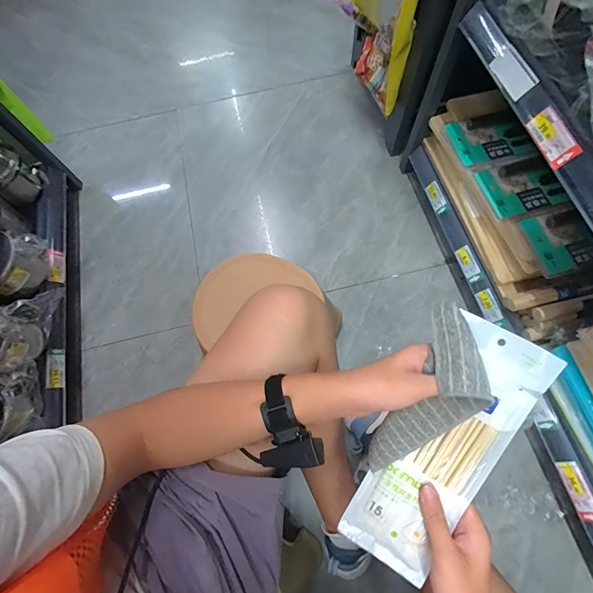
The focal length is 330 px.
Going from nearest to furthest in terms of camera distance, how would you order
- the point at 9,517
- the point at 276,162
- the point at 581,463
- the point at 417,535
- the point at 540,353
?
the point at 9,517 → the point at 540,353 → the point at 417,535 → the point at 581,463 → the point at 276,162

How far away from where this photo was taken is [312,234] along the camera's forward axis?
92.5cm

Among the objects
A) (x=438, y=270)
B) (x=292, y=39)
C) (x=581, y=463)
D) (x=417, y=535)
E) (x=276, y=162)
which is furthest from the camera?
(x=292, y=39)

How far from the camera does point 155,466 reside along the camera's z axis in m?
0.377

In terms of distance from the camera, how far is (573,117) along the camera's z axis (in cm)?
47.7

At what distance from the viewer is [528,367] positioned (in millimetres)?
337

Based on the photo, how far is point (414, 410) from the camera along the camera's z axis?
36.3cm

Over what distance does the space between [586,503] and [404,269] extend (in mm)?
587

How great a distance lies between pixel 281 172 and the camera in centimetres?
98.1

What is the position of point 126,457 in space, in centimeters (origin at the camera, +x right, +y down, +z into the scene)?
(-18.3, 17.4, 35.6)

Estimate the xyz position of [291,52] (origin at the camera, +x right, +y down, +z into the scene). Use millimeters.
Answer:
(-19, -858, 1161)

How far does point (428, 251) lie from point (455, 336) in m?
0.612

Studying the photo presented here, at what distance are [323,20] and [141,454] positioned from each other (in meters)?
1.397

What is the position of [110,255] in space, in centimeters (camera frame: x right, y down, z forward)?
(-51.1, -11.4, 90.7)

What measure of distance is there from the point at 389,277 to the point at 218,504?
0.659 m

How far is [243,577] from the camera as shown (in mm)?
408

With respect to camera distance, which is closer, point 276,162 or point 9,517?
point 9,517

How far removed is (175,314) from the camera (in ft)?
2.780

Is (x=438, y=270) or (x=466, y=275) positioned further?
(x=438, y=270)

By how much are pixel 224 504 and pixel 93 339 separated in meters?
0.634

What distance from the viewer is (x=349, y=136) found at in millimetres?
1046

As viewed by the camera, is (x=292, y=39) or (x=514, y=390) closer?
(x=514, y=390)

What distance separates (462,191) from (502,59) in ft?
0.944
